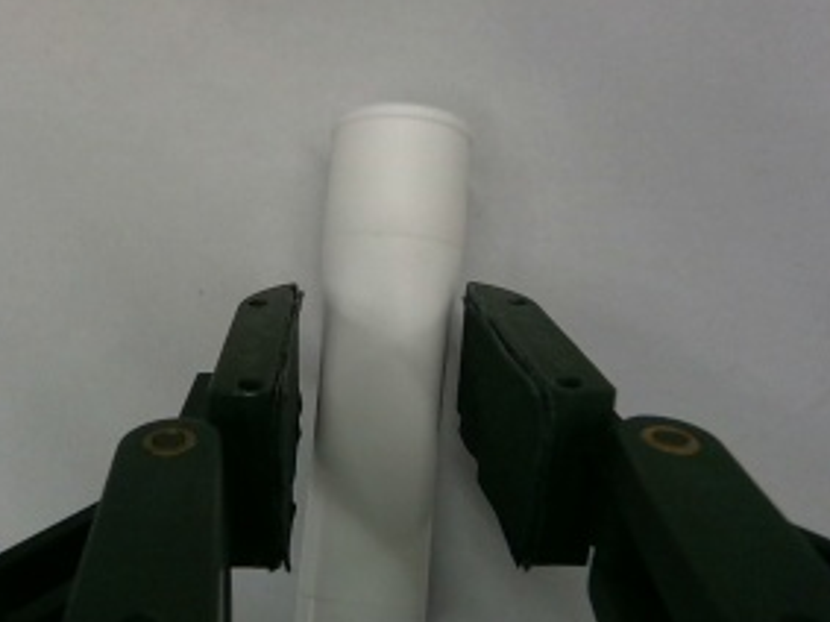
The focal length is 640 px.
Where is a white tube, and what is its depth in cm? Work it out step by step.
Location: (388, 250)
Opposite edges: (320, 371), (440, 381)
Size in pixels = √((440 − 320)² + (381 − 371)²) = 120 px
True size ≈ 1.7 cm
Depth = focal length × true size / size in pixels = 640 × 1.7 / 120 = 9.1 cm
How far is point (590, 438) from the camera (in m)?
0.07
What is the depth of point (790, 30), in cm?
12.3
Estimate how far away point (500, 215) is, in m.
0.12
